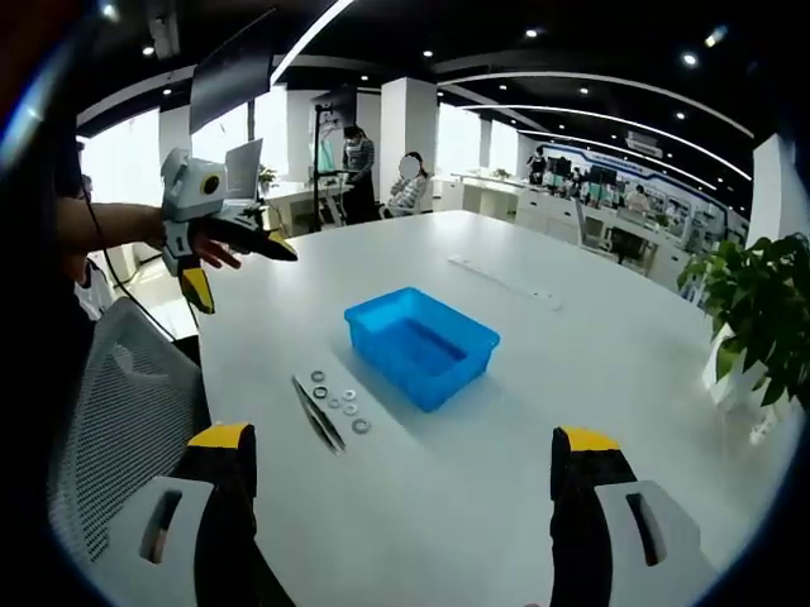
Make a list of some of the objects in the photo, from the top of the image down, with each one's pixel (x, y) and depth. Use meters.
computer monitor: [337, 109]; 1.520 m
computer monitor: [242, 163]; 0.736 m
green potted plant: [266, 176]; 2.541 m
white plastic strip: [552, 302]; 0.493 m
blue plastic bin: [429, 349]; 0.363 m
metal tweezers: [320, 423]; 0.252 m
metal washer: [361, 426]; 0.254 m

